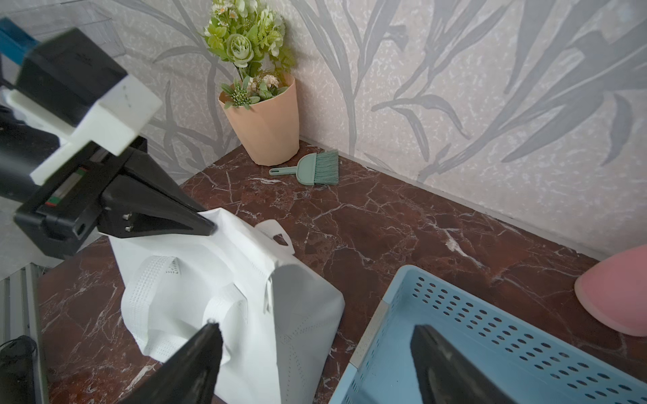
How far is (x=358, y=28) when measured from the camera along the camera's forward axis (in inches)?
18.03

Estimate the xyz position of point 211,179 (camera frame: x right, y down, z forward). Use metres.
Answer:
(-0.305, -0.064, 0.664)

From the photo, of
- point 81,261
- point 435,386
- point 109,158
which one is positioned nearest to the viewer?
point 435,386

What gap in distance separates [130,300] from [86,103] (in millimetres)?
184

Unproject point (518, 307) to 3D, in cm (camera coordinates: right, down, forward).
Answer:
(30.5, 14.6, 34.2)

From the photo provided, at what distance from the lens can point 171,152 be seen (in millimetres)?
689

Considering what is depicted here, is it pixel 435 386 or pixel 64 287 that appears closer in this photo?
pixel 435 386

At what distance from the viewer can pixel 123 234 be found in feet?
0.63

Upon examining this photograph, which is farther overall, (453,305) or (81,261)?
(81,261)

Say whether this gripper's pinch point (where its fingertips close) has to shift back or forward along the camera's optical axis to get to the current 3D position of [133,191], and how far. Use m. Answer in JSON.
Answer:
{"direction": "forward", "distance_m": 0.075}

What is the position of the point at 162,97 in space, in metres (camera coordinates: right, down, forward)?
(-0.420, -0.270, 0.620)

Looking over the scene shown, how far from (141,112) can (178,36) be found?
0.66m

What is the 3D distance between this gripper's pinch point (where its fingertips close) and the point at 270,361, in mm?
113

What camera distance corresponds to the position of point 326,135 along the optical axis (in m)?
0.70

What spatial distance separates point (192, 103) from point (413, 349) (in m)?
0.79

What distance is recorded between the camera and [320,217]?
0.51 m

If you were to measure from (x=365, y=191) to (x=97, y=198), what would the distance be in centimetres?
47.2

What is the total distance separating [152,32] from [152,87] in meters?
0.12

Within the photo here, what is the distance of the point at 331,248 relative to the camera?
0.46m

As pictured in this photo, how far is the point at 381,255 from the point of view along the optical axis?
1.409 feet

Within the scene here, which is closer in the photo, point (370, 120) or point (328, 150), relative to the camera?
point (370, 120)

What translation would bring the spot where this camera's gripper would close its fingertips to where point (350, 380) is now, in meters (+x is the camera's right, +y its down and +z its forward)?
(0.037, 0.129, 0.152)

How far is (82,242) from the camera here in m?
0.17

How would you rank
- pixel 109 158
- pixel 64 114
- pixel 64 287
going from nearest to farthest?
pixel 64 114 → pixel 109 158 → pixel 64 287

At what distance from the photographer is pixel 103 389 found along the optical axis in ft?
1.15

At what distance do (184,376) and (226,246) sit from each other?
0.14 m

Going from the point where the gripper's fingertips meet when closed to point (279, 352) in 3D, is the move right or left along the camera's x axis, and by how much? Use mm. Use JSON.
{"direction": "left", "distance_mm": 30}
